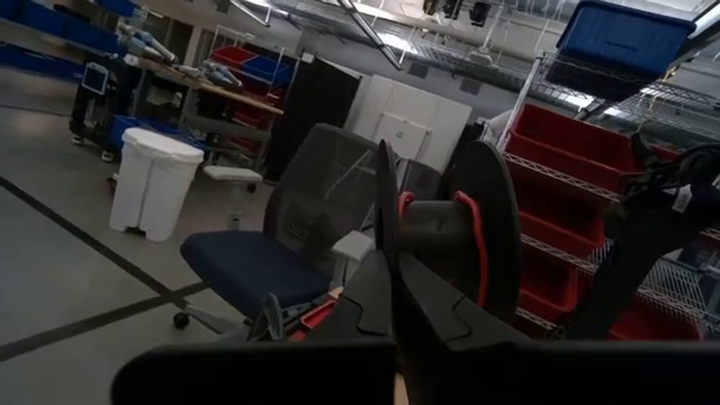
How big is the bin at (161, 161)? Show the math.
True span ≈ 58.3 cm
Edges: (138, 227), (165, 136)
Span in the image = √((165 - 138)² + (227 - 136)²) = 95 px
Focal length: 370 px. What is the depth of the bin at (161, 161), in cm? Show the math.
Distance = focal length × true span / span in the image = 370 × 58.3 / 95 = 227.1 cm
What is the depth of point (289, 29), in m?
5.345
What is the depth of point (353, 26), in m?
4.869
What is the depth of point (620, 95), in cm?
174.6
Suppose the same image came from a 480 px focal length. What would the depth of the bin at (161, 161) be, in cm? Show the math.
Distance = focal length × true span / span in the image = 480 × 58.3 / 95 = 294.6 cm
